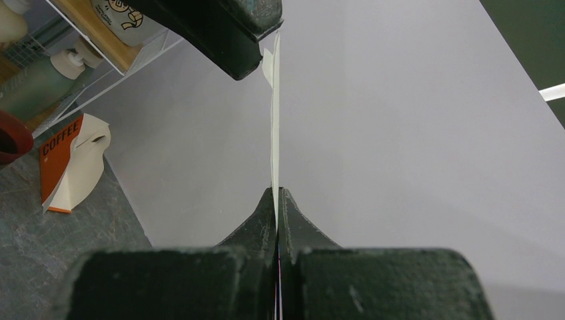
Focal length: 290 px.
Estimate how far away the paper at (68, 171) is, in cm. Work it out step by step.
Actual size ~ 18.0 cm
Opposite edges: (59, 211), (81, 115)
Size in the image = sqrt((81 - 59)**2 + (211 - 115)**2) = 98 px
Distance from the camera = focal length * actual size / size in the image = 290 * 18.0 / 98 = 53.3 cm
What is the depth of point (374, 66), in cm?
64.3
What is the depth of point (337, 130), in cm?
65.3
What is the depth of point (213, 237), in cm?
68.4
